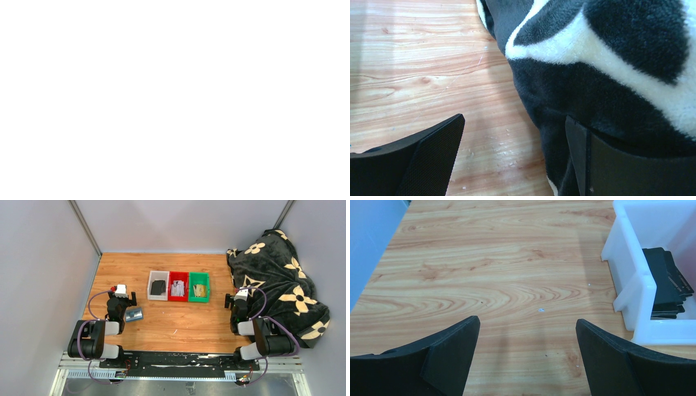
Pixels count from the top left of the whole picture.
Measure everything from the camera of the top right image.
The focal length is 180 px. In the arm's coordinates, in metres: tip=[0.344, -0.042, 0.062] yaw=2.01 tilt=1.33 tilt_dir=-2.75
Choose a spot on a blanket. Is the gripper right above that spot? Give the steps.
Blanket: at (611, 61)
Where the gripper would land: (508, 133)
Gap right in the image ~ 0.029 m
Gap up in the image ~ -0.002 m
Image right, in the arm's axes = (cos(yaw), sin(yaw)) = (cos(2.01), sin(2.01)) = (-0.425, 0.905)
Image up, in the arm's axes = (-sin(yaw), cos(yaw)) = (-0.905, -0.425)
Move = gap right * image right + gap up * image up = 0.029 * (-0.425, 0.905) + (-0.002) * (-0.905, -0.425) = (-0.011, 0.027) m
Target = tip + move = (0.344, -0.042) + (-0.011, 0.027) = (0.333, -0.015) m
Distance to move = sqrt((-0.011)**2 + 0.027**2) = 0.029 m
Lined up (within 0.02 m)? 0.029 >= 0.02, so no
